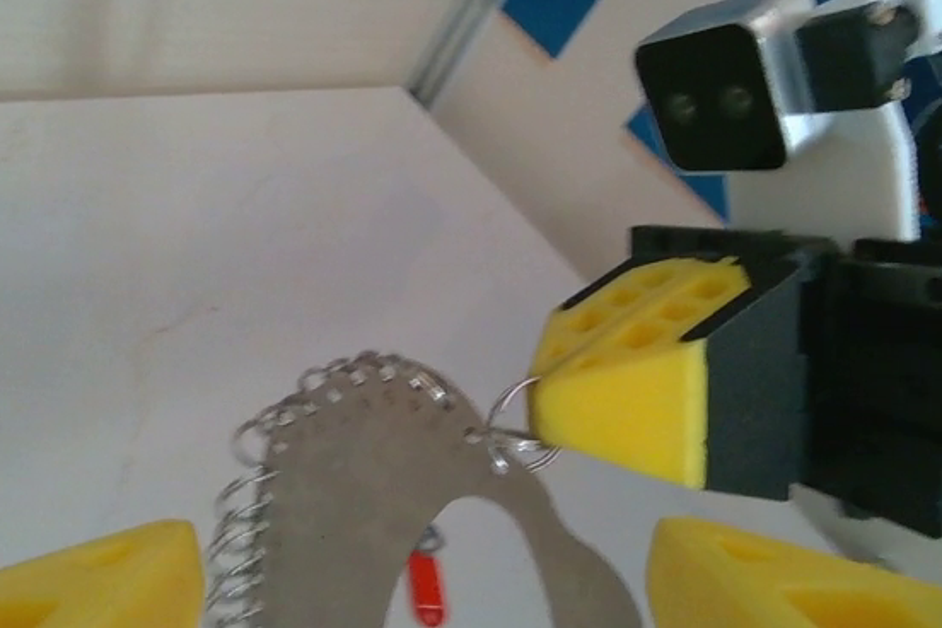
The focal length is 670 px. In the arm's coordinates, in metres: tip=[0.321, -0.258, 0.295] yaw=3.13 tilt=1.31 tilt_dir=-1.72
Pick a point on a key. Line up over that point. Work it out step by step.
Key: at (429, 591)
Going straight down, the gripper lands: below the picture
Error right in the picture ≈ 0.144 m
Error up in the picture ≈ 0.134 m
Picture right, in the arm's axes = (cos(yaw), sin(yaw)) = (cos(3.13), sin(3.13)) = (-1.000, 0.012)
Picture up, in the arm's axes = (-sin(yaw), cos(yaw)) = (-0.012, -1.000)
Move = error right × picture right + error up × picture up = 0.144 × (-1.000, 0.012) + 0.134 × (-0.012, -1.000) = (-0.146, -0.132) m
New position = tip + move = (0.321, -0.258) + (-0.146, -0.132) = (0.175, -0.390) m
Length of the move = √((-0.146)² + (-0.132)²) = 0.197 m
Lined up before moving (within 0.02 m)? 0.197 ≥ 0.02, so no
